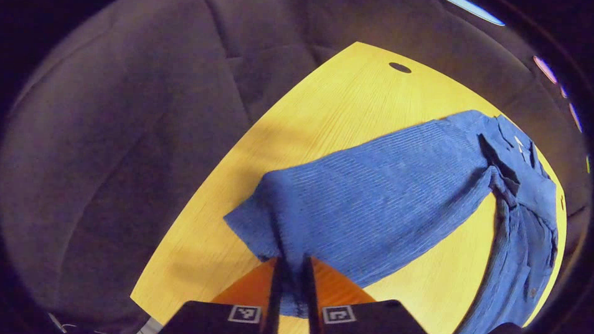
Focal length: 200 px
Operator: Say the depth of the yellow wooden table @ [330, 118].
A. 24 centimetres B. 43 centimetres
Robot: A
Operator: What's the range from the camera to pixel [144, 135]?
A. 151 centimetres B. 81 centimetres C. 44 centimetres
Robot: C
Operator: Depth reading at pixel [378, 108]?
A. 17 centimetres B. 26 centimetres
Robot: B
Operator: Estimate the distance that separates pixel [248, 325] and the yellow wooden table @ [330, 118].
A. 24 centimetres B. 36 centimetres C. 55 centimetres
Robot: A
Operator: If I'm looking through this camera, how far away is pixel [204, 65]?
A. 44 centimetres B. 21 centimetres C. 92 centimetres D. 10 centimetres
Robot: A
Operator: distance camera pixel [248, 325]
A. 2 centimetres B. 5 centimetres C. 4 centimetres
Robot: B
